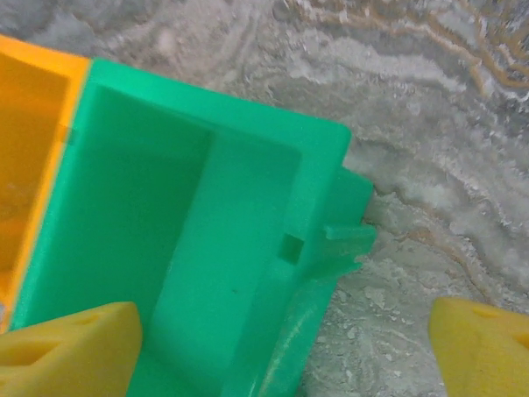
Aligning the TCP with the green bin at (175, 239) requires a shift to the left.
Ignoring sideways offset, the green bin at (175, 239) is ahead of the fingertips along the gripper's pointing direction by 102 mm.
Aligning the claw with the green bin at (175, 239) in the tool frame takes 64 mm to the left and 43 mm down.
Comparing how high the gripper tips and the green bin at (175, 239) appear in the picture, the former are lower.
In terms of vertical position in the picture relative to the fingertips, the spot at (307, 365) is further down.
